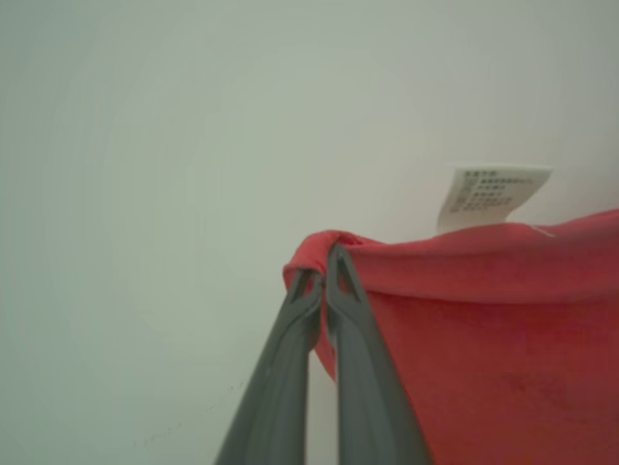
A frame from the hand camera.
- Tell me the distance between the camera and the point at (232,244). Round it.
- 9 inches.
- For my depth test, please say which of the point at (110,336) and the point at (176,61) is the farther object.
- The point at (176,61).
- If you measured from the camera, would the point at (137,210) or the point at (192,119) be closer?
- The point at (137,210).
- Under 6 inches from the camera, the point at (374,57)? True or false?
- False.
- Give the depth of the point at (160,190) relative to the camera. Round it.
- 10 inches.
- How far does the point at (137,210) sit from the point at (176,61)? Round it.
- 9 inches.
